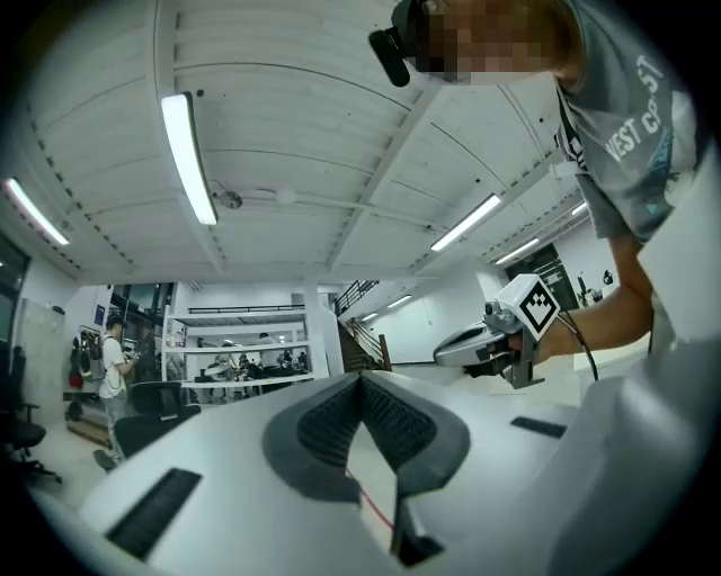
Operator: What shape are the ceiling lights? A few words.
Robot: Long, thin rectangles
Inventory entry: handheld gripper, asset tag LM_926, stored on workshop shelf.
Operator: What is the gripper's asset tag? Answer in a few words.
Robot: LM_926
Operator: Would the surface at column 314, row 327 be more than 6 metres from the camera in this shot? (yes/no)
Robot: No
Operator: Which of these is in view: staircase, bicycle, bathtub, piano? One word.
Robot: Staircase
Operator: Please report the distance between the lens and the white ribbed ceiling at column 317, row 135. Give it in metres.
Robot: Depth: 1.20 metres.
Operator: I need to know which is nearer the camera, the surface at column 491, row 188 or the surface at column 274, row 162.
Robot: Going with the surface at column 274, row 162.
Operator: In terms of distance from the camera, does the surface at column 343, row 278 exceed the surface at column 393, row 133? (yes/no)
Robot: Yes
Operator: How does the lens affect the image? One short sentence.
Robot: The wide fisheye lens bends straight lines and leaves the corners dark.
